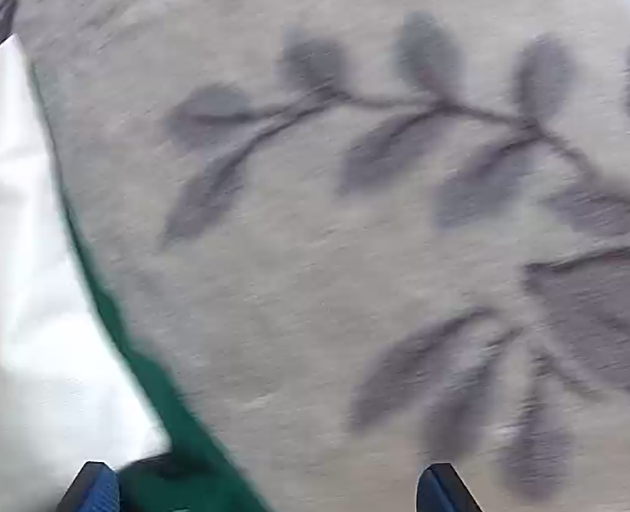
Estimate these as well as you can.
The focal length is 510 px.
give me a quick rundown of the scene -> Most of the view is a soft beige fabric patterned with grey leafy sprigs. On the left there's a plain white material with dark green next to it. Two dark blue gripper tips poke in at the bottom, and the image is a bit blurry.
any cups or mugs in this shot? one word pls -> No
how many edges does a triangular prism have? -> 9 edges
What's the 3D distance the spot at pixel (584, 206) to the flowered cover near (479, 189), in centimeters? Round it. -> I'd say 5 centimetres.
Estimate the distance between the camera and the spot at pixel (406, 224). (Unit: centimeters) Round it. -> The camera is 21 centimetres from the spot at pixel (406, 224).
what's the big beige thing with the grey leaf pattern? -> a soft fabric, like a blanket or rug
